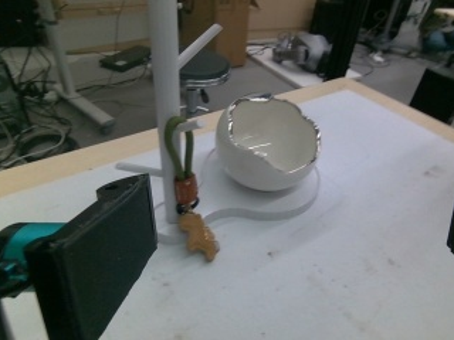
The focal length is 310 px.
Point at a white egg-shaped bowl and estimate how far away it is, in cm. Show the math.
Pixel: (267, 135)
Endpoints: (216, 143), (319, 143)
Apparent span = 319 - 216 = 103 px
Actual span ≈ 13.3 cm
Depth = focal length * actual span / apparent span = 310 * 13.3 / 103 = 40.0 cm
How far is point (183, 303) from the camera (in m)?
0.288
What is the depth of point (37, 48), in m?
1.703
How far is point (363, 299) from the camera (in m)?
0.319
